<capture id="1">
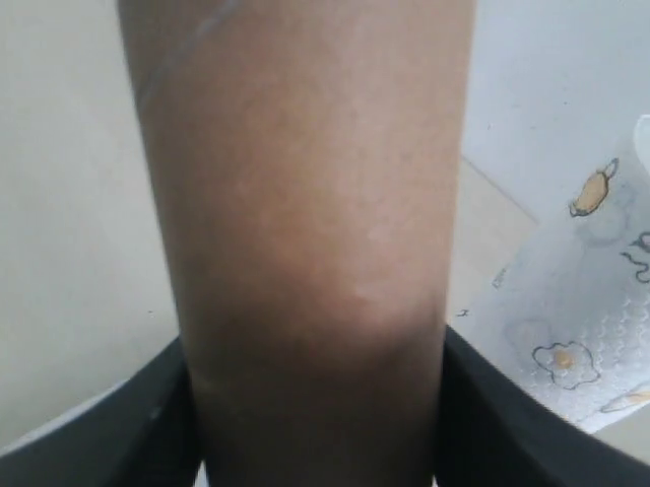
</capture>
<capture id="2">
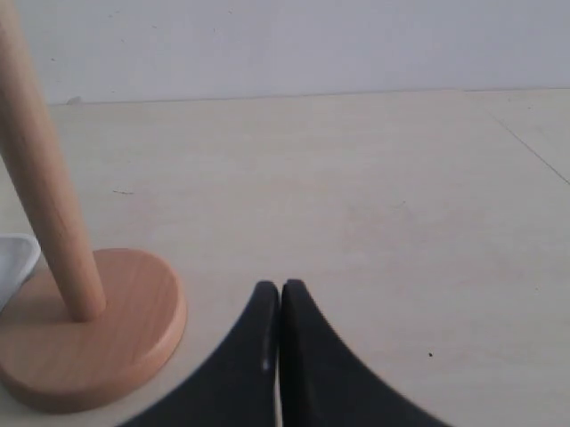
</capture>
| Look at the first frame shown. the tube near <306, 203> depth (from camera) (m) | 0.066 |
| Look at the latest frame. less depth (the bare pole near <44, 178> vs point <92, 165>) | bare pole near <44, 178> |
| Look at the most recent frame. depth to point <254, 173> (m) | 0.500 |
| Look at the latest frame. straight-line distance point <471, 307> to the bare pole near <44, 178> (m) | 0.306 |
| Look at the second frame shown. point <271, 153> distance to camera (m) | 0.538 |
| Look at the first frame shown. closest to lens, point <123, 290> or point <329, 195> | point <329, 195> |
